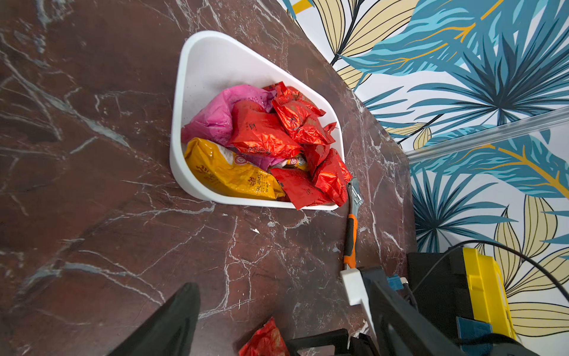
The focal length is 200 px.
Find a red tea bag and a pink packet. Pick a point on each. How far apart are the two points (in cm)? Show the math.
Red tea bag: pixel (259, 136), depth ~ 19.8 cm
Pink packet: pixel (210, 125), depth ~ 18.7 cm
Difference in the image plane ~ 4.6 cm
Depth difference = 19.8 - 18.7 = 1.1 cm
Total distance = sqrt(difference in the image plane**2 + depth difference**2) = sqrt(4.6**2 + 1.1**2) = 4.7 cm
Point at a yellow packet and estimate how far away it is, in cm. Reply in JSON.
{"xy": [220, 168], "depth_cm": 18.6}
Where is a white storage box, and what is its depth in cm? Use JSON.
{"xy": [218, 64], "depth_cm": 22.5}
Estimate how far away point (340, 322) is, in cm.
33.9
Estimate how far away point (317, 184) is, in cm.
24.8
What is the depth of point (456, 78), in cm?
52.4
